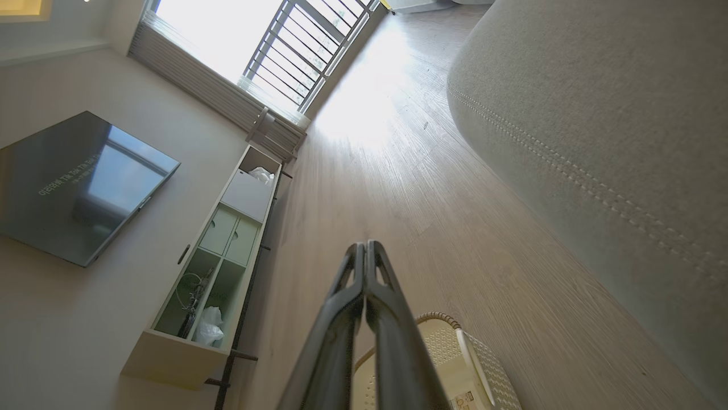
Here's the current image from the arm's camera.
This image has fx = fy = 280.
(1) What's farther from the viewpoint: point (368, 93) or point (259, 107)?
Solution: point (259, 107)
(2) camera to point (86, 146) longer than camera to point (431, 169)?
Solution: yep
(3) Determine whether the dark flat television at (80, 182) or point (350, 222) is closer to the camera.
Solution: point (350, 222)
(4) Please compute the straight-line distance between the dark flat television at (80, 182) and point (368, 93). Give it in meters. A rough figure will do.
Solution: 1.8
